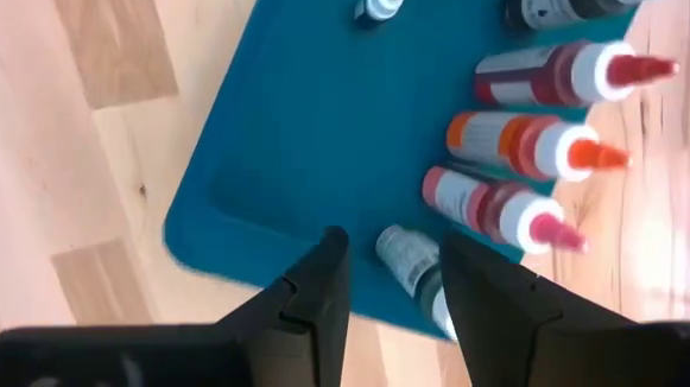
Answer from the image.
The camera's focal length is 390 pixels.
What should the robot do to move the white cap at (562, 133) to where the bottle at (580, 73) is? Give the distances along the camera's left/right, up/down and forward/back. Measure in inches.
right: 0.4, then up: 1.2, then forward: 0.1
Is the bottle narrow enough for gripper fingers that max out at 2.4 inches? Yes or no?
Yes
